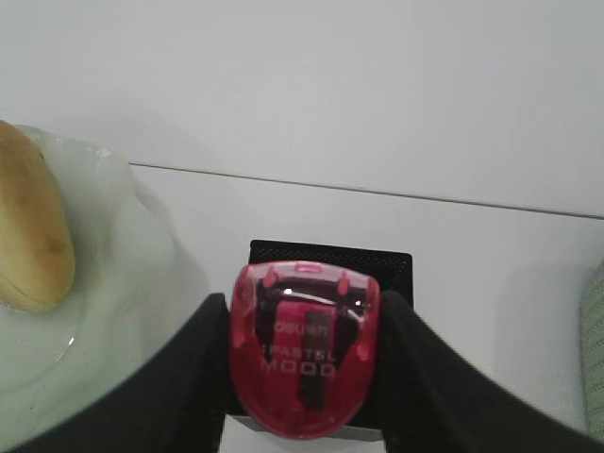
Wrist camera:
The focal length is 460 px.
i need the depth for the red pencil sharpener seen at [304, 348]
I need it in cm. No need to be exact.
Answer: 10 cm
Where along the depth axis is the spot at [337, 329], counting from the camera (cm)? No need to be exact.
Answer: 10 cm
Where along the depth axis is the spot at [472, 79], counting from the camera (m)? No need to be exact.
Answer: 0.39 m
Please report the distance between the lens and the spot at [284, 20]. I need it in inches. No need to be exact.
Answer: 17 in
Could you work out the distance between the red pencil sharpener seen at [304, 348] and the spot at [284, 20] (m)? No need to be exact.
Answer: 0.38 m
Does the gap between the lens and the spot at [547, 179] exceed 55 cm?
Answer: nope
